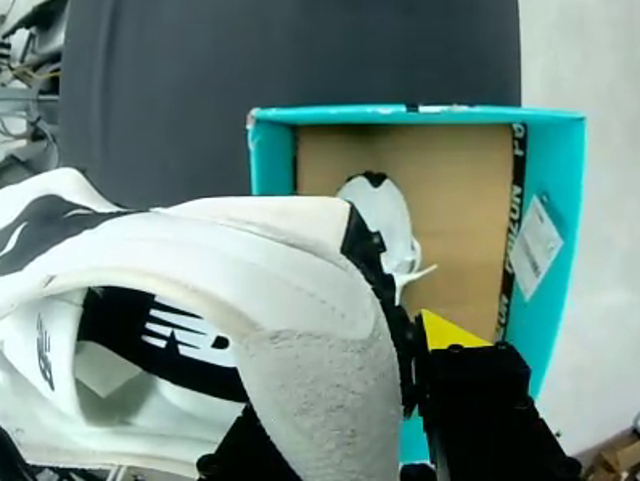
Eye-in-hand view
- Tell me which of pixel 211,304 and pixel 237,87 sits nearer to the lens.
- Pixel 211,304.
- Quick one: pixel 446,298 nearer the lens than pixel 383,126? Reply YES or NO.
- NO.
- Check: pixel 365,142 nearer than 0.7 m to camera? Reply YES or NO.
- YES.
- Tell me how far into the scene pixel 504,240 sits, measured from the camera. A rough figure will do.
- About 0.40 m.
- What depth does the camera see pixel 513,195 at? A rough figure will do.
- About 0.37 m.
